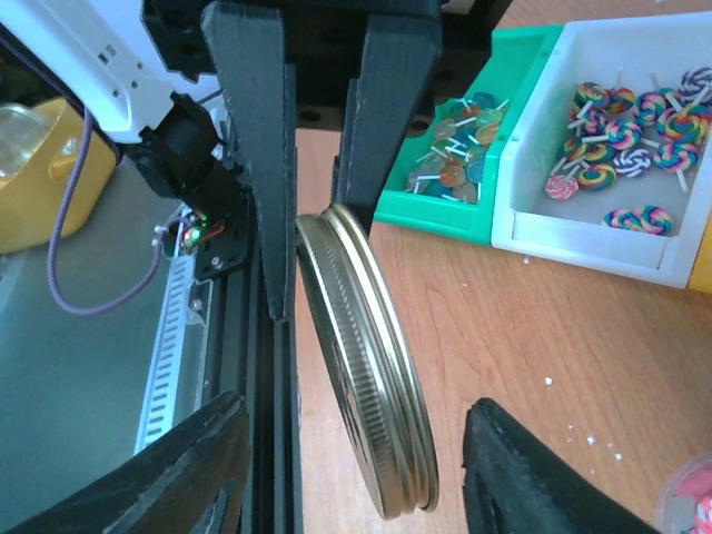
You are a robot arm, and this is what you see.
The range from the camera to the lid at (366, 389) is 8.3 cm.
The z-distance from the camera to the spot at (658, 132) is 33.5 cm.
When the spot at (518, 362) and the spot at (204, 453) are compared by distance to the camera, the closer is the spot at (204, 453).
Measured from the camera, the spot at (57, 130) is 62.4 cm away.
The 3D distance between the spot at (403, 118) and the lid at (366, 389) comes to 6.8 cm.
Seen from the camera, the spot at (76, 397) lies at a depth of 47.0 cm.
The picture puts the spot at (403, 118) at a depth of 11.0 cm.
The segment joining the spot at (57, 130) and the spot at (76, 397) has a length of 39.4 cm.
